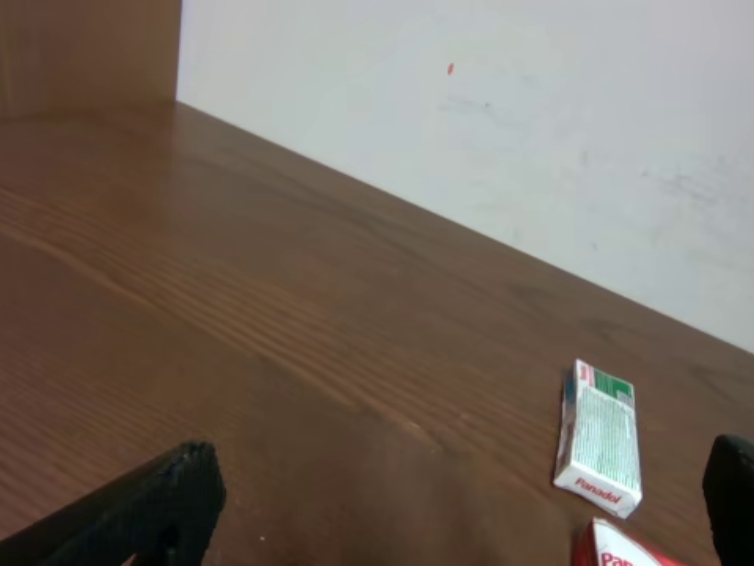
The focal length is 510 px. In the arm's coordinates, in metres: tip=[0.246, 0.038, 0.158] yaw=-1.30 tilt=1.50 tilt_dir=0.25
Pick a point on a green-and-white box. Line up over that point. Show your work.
Green-and-white box: pixel (599, 450)
Where the gripper would land: below the image
Error right in the image ≈ 0.149 m
Error up in the image ≈ 0.164 m
Image right, in the arm's axes = (cos(yaw), sin(yaw)) = (cos(-1.30), sin(-1.30)) = (0.267, -0.964)
Image up, in the arm's axes = (-sin(yaw), cos(yaw)) = (0.964, 0.267)
Move = error right · image right + error up · image up = 0.149 · (0.267, -0.964) + 0.164 · (0.964, 0.267) = (0.198, -0.100) m
New position = tip + move = (0.246, 0.038) + (0.198, -0.100) = (0.444, -0.062) m
Length of the move = √(0.198² + (-0.100)²) = 0.222 m
Already lined up (within 0.02 m)? 0.222 ≥ 0.02, so no
